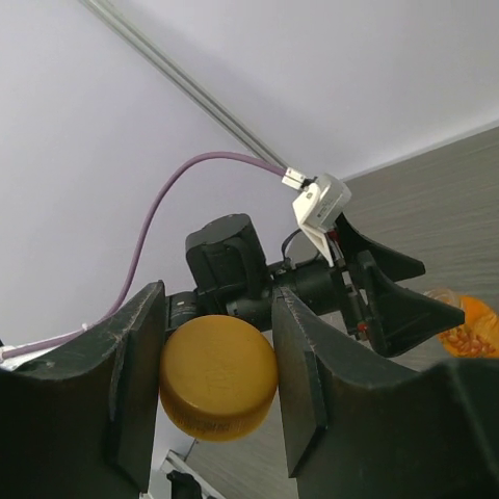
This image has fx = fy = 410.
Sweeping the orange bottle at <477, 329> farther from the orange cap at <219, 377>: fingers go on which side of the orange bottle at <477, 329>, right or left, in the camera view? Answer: left
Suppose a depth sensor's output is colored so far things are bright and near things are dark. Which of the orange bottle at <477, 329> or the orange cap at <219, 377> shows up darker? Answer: the orange cap
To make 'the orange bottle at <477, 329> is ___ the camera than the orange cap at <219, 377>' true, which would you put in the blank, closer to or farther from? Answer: farther from
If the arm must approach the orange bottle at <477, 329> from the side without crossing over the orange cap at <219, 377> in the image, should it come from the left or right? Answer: right
